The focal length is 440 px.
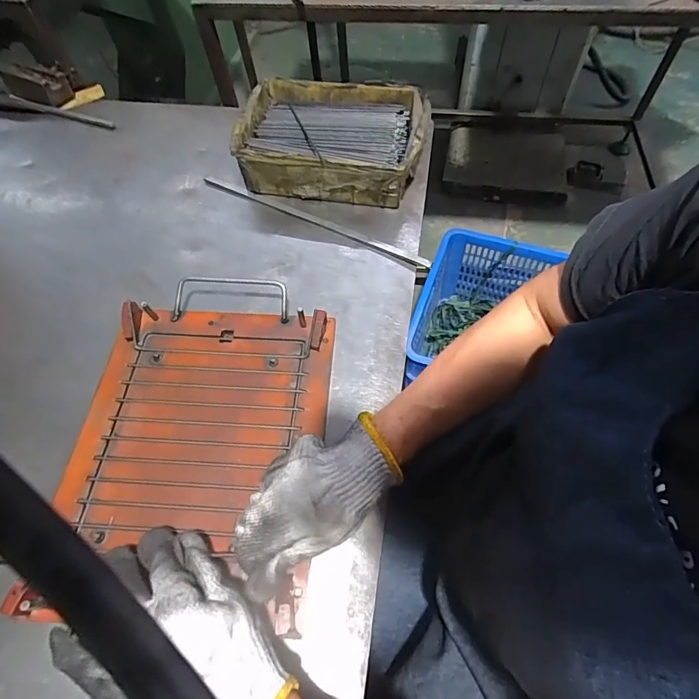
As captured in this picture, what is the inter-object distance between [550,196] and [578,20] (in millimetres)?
839

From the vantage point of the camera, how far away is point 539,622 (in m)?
0.264

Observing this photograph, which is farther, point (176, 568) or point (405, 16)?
point (405, 16)

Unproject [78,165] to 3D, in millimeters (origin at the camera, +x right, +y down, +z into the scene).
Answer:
(-431, -294, 687)

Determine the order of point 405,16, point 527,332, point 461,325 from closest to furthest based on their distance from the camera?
point 527,332 → point 405,16 → point 461,325

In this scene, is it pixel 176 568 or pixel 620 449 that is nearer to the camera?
pixel 620 449

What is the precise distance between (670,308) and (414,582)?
500 mm

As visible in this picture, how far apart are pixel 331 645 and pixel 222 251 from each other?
45.5 cm

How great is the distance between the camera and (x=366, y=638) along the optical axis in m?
0.386

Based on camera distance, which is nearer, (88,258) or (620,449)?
(620,449)

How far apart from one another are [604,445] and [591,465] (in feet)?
0.047

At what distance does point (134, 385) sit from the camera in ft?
1.576

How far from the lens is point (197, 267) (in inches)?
22.26

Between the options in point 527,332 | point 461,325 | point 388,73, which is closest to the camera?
point 527,332

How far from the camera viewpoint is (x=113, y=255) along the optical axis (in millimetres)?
589

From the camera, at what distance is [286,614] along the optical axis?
1.197 ft

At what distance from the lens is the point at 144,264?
0.574 meters

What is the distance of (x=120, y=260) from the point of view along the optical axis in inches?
22.90

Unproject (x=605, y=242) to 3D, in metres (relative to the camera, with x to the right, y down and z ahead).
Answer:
(0.182, -0.076, 0.300)

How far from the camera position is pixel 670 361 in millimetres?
214

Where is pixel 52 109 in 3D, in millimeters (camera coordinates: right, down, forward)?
(-516, -420, 747)

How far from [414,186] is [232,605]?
1.773 ft

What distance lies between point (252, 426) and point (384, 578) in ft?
1.019
